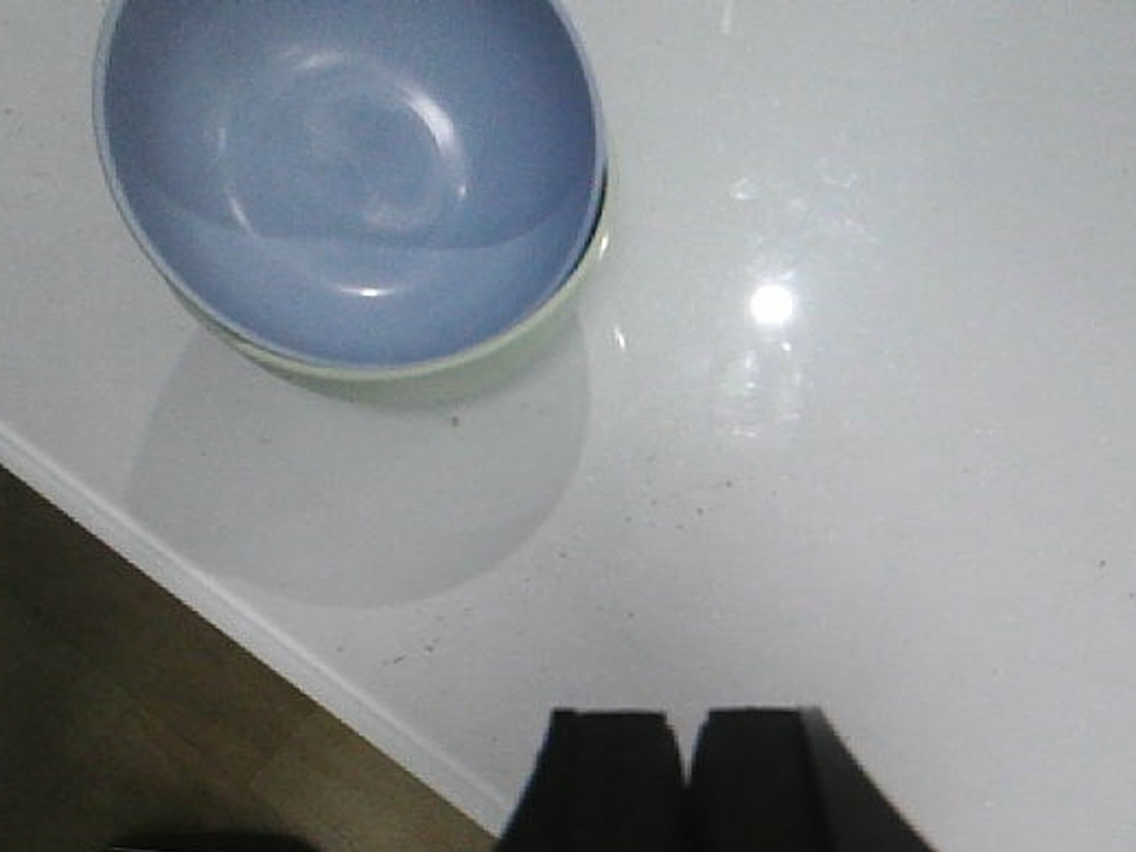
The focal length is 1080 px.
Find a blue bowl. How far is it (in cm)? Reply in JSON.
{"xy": [360, 180], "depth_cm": 35.2}
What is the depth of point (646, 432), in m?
0.350
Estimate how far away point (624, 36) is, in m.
0.411
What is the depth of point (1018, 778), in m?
0.313
